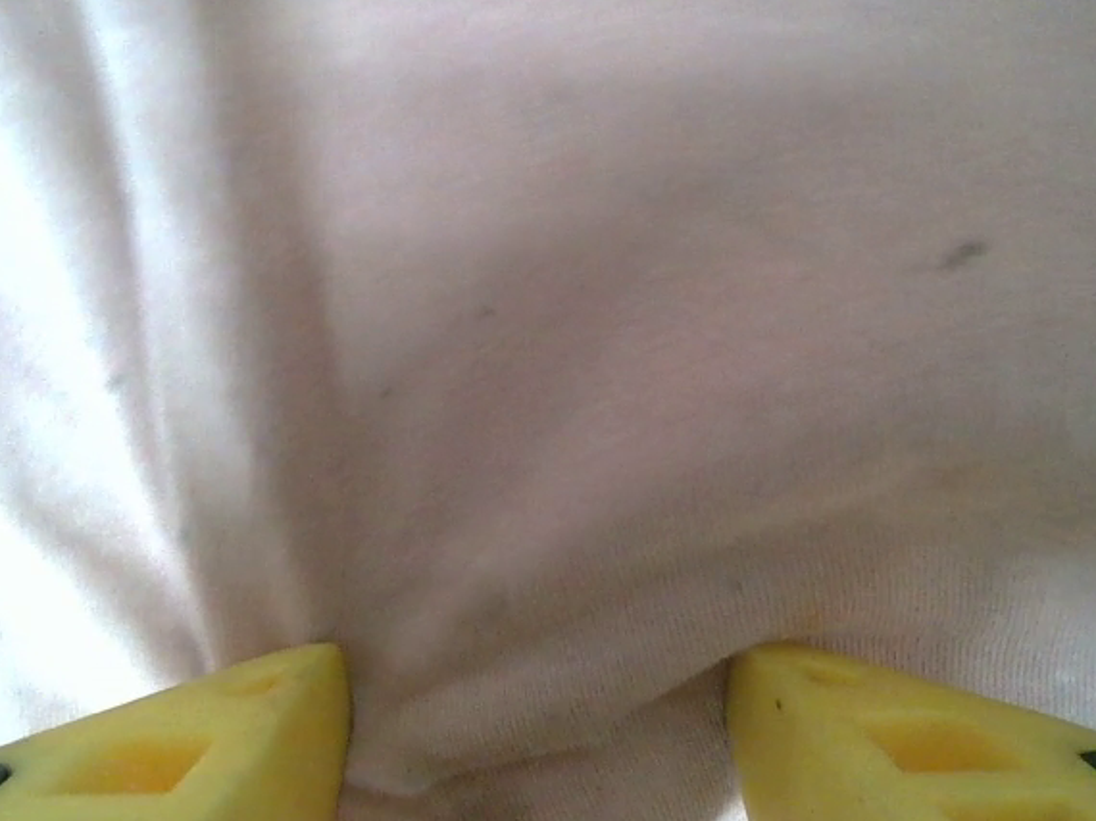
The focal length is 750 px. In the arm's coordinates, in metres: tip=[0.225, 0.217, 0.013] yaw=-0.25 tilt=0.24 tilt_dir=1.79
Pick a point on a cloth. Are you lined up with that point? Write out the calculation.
Cloth: pixel (547, 322)
Going straight down, the gripper lands at: (538, 675)
Error right in the picture ≈ 0.001 m
Error up in the picture ≈ 0.044 m
Picture right, in the arm's axes = (cos(yaw), sin(yaw)) = (cos(-0.25), sin(-0.25)) = (0.969, -0.247)
Picture up, in the arm's axes = (-sin(yaw), cos(yaw)) = (0.247, 0.969)
Move = error right · picture right + error up · picture up = 0.001 · (0.969, -0.247) + 0.044 · (0.247, 0.969) = (0.012, 0.042) m
Target = tip + move = (0.225, 0.217) + (0.012, 0.042) = (0.237, 0.259) m
Distance to move = √(0.012² + 0.042²) = 0.044 m
Lined up (within 0.02 m)? 0.044 ≥ 0.02, so no
